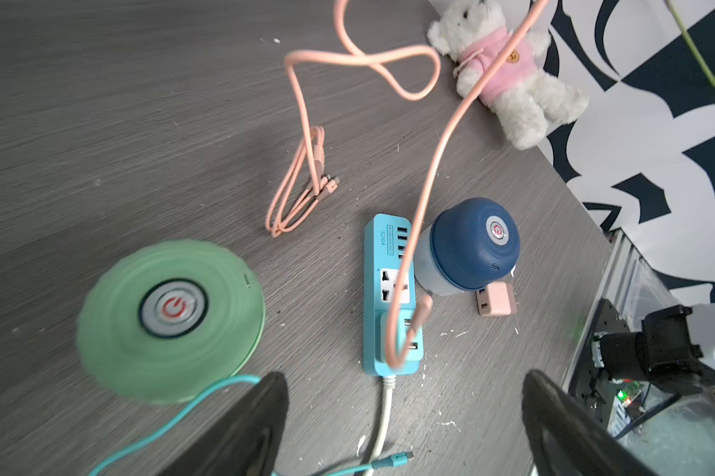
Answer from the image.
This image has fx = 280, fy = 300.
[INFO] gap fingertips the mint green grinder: 0.124 m
